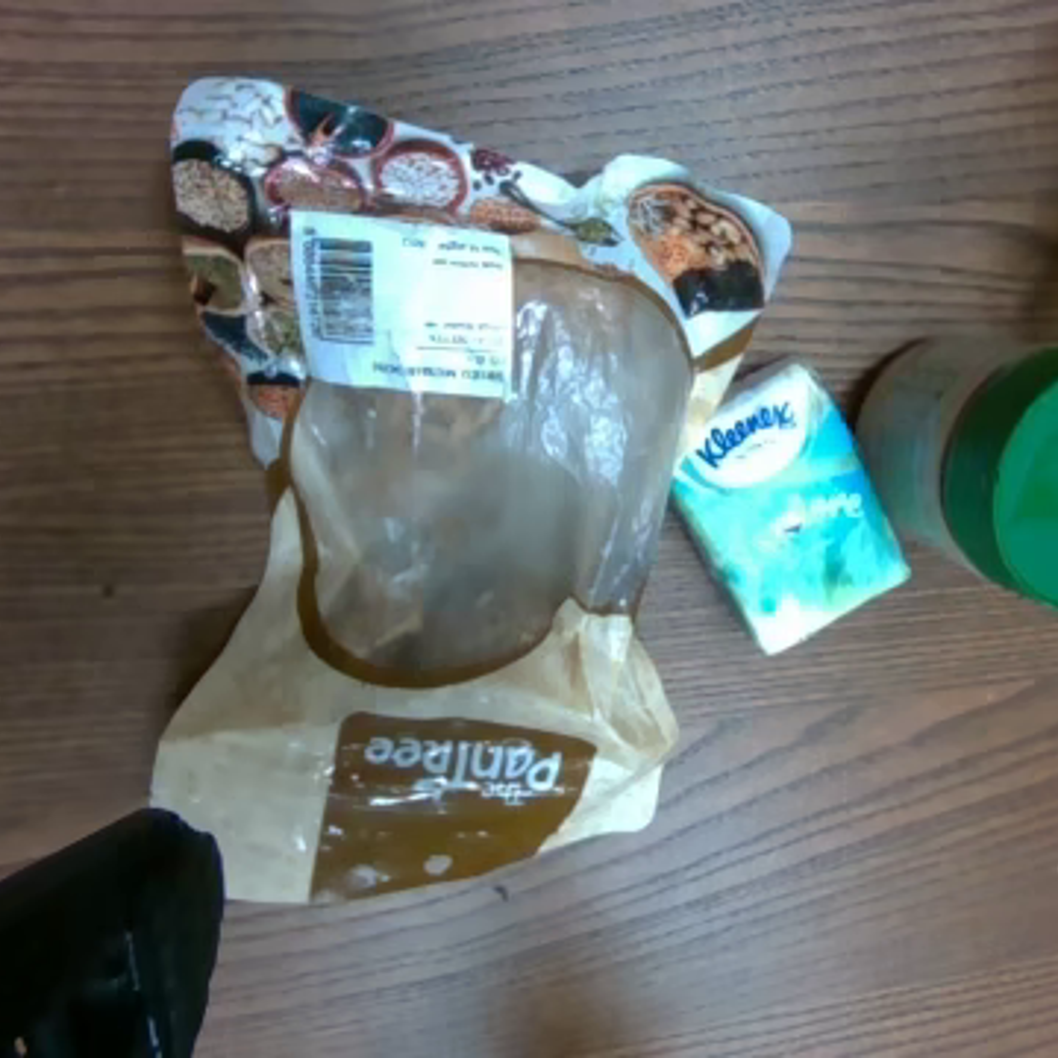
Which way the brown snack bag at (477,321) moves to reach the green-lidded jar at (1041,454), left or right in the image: right.
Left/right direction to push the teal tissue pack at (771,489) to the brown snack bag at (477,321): left.
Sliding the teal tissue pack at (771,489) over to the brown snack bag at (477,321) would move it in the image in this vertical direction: up.
